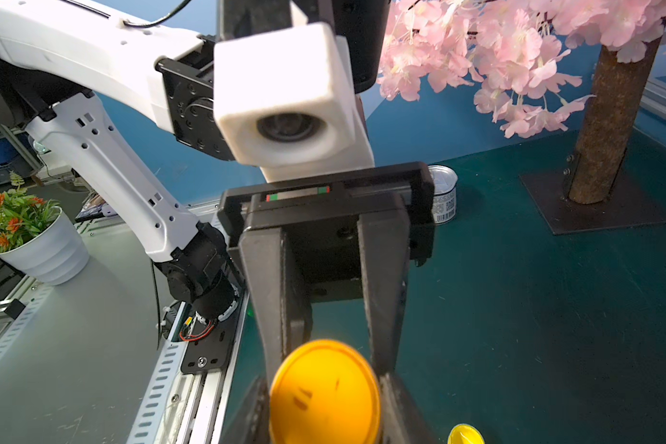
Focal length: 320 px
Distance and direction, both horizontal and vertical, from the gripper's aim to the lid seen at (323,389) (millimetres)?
Translate 0 millimeters right and 8 millimeters up.
